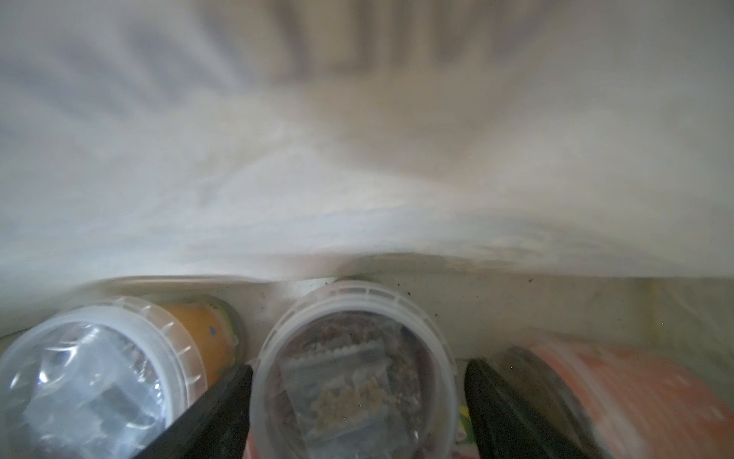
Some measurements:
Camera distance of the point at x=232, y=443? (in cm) 8 cm
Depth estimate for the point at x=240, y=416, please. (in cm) 8 cm
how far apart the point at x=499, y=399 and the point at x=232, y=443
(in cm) 8 cm
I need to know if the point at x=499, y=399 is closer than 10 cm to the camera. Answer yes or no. yes
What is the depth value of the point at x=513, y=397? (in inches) 3 in
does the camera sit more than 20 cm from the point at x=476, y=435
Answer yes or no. no
